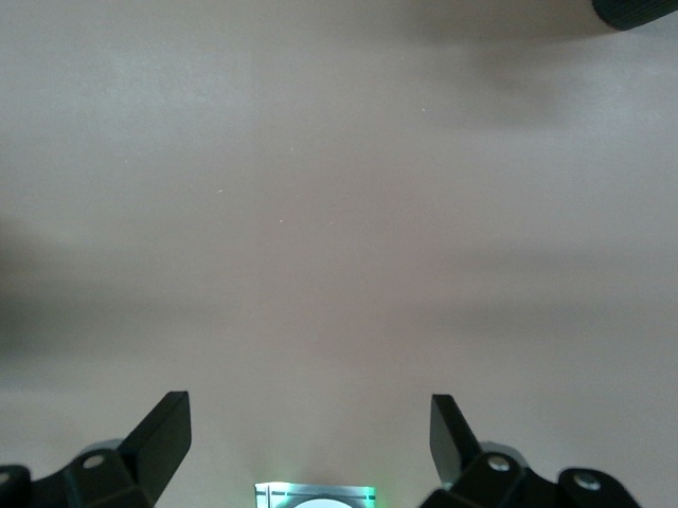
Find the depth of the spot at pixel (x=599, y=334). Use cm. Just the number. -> 58.3
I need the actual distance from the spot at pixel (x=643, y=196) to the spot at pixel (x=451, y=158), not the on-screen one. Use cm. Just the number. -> 25.8
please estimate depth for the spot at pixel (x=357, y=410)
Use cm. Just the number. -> 62.9
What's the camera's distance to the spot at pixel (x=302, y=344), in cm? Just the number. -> 60.4
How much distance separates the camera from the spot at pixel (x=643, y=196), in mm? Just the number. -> 532
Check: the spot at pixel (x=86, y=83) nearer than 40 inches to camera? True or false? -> True.
